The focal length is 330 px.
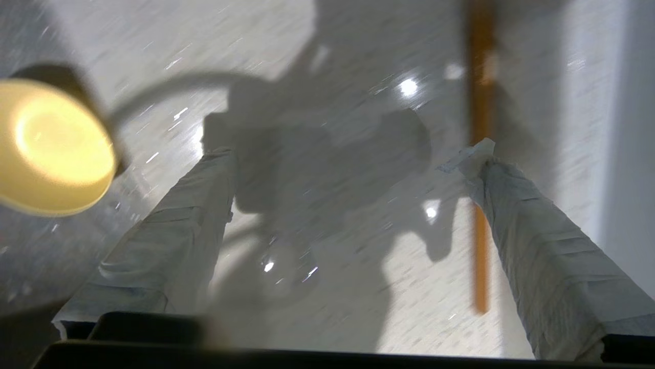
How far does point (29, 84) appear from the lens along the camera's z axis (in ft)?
0.966

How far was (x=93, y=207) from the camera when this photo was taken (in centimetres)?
34.5

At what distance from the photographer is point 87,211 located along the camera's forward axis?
0.348 metres

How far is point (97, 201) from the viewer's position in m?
0.336

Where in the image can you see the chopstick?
[481, 102]

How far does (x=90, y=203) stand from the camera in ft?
1.082
